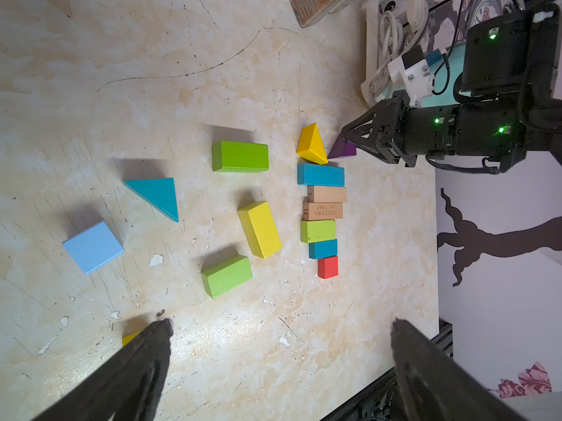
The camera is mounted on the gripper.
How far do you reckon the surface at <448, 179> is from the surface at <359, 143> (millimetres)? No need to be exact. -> 495 mm
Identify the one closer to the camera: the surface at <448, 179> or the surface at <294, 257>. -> The surface at <294, 257>
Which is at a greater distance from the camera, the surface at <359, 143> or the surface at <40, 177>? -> The surface at <359, 143>
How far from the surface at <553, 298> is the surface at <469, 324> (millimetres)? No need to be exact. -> 184 mm
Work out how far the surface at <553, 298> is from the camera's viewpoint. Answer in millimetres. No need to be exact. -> 532 mm
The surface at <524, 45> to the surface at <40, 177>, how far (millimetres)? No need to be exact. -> 444 mm
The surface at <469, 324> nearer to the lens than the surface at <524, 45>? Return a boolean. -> False
